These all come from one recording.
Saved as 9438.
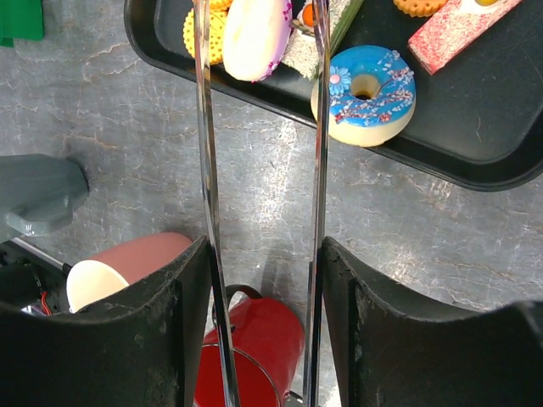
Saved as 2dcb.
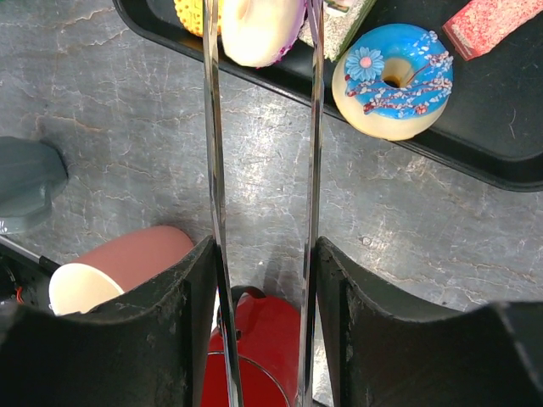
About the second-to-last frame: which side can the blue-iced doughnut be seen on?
right
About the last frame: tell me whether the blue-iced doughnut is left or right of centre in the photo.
right
